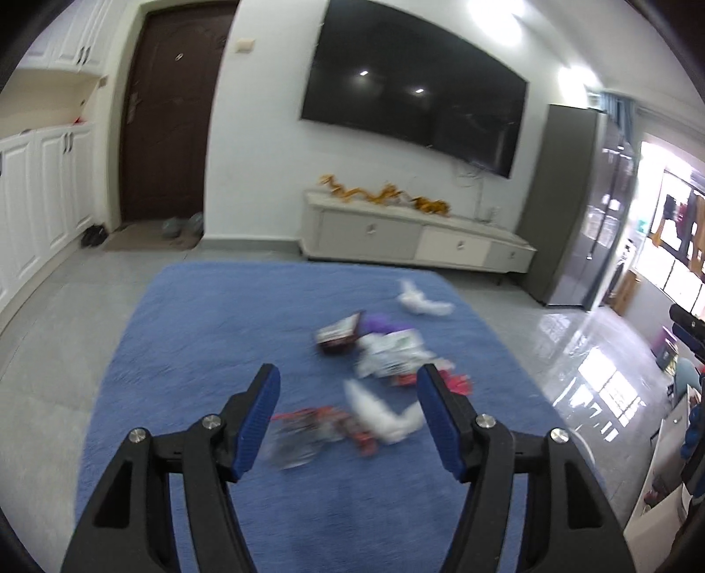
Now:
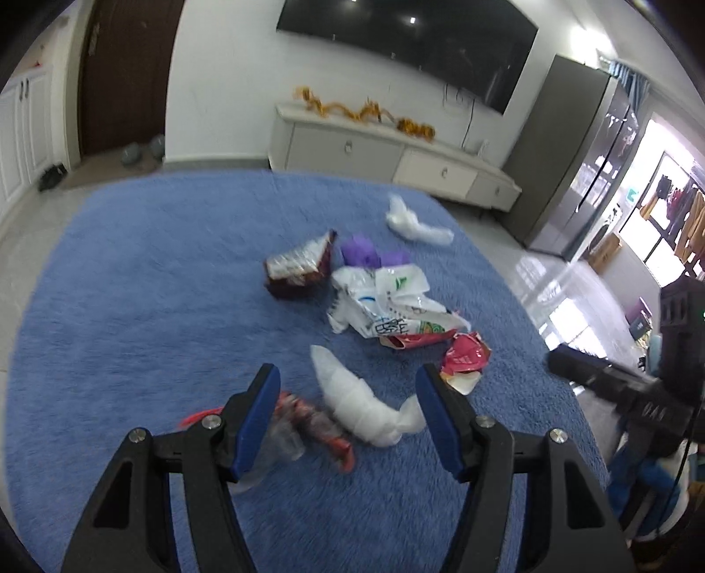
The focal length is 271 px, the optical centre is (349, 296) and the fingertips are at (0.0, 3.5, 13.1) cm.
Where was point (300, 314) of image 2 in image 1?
[337, 364]
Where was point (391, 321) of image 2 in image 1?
[397, 364]
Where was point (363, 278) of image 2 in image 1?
[381, 339]
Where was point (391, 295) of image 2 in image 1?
[396, 349]
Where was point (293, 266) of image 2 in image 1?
[333, 334]
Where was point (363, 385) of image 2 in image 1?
[378, 402]
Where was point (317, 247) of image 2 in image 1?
[350, 321]
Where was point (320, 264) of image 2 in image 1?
[352, 333]
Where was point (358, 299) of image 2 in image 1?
[377, 353]
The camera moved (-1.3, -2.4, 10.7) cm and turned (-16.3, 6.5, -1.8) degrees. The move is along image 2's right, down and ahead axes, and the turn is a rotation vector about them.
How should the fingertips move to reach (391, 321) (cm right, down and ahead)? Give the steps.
Match in image 1: (397, 364)
Lens distortion: too large to triangulate
Depth ≈ 18.6 cm
Right of the camera = (x - centre x) × depth / focal length = (391 - 349) × 18.6 / 271 = 2.9 cm
Down from the camera = (y - centre y) × depth / focal length = (321 - 296) × 18.6 / 271 = 1.7 cm
From the fingertips = (right, down, depth) - fingertips = (2.9, 1.7, 18.6) - (0.0, 3.5, 13.1) = (2.9, -1.8, 5.5) cm
If I closed now, would that point be between the fingertips? no
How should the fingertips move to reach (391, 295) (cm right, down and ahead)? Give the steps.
Match in image 1: (396, 349)
Lens distortion: too large to triangulate
Depth ≈ 19.7 cm
Right of the camera = (x - centre x) × depth / focal length = (391 - 349) × 19.7 / 271 = 3.1 cm
Down from the camera = (y - centre y) × depth / focal length = (295 - 296) × 19.7 / 271 = -0.1 cm
From the fingertips = (right, down, depth) - fingertips = (3.1, -0.1, 19.7) - (0.0, 3.5, 13.1) = (3.1, -3.6, 6.6) cm
If I closed now, would that point be between the fingertips? no
